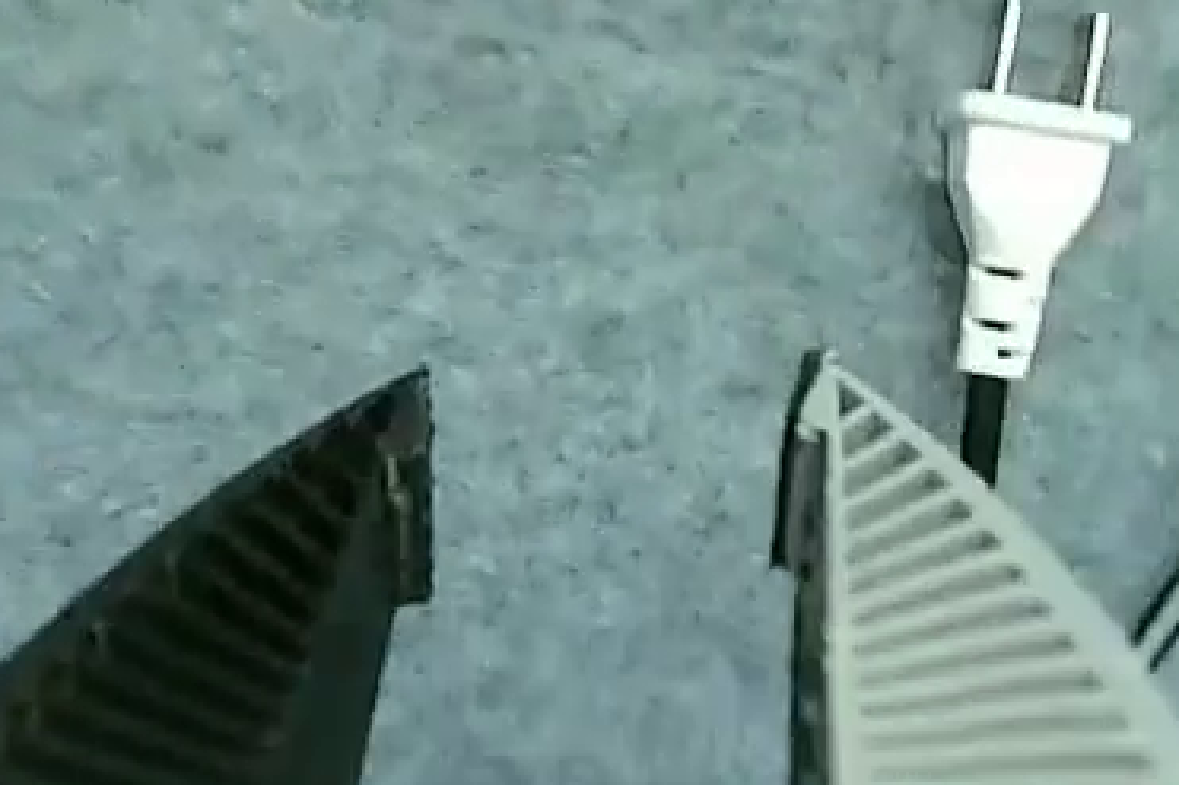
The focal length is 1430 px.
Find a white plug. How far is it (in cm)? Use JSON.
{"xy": [1028, 160], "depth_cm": 19.6}
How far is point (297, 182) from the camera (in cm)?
20.4
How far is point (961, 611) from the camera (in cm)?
9.5
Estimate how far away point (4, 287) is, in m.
0.205
